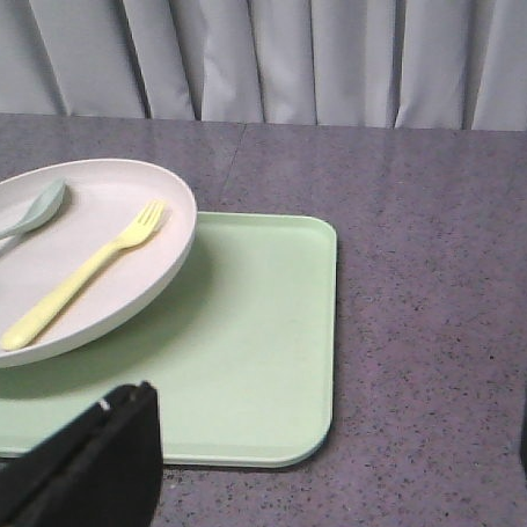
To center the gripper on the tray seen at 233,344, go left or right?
It's left for the tray seen at 233,344.
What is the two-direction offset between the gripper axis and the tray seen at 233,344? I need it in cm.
To center the tray seen at 233,344 on the tool axis, the gripper moves 7.2 centimeters to the left and 12.6 centimeters down.
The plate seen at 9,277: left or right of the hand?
Left, judging by the image.
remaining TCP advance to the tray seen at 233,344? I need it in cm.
Roughly 26.4 centimeters.
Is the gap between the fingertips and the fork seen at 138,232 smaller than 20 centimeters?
No
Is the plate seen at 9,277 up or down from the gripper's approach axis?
It's down.
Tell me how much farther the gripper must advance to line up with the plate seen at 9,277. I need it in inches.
Still 13.0 inches.
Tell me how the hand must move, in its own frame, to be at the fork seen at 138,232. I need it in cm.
Go 16.5 centimeters to the left, 7.3 centimeters down and 36.4 centimeters forward.
